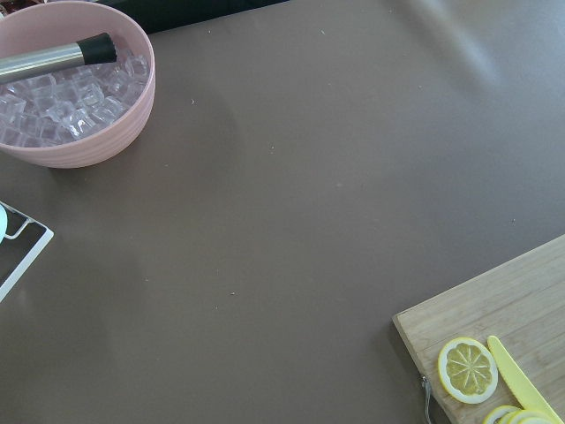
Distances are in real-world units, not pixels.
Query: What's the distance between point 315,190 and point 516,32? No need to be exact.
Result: 414 millimetres
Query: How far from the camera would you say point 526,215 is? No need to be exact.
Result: 484 millimetres
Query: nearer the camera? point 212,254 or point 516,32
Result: point 212,254
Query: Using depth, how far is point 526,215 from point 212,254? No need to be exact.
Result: 368 millimetres
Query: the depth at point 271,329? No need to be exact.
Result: 414 millimetres
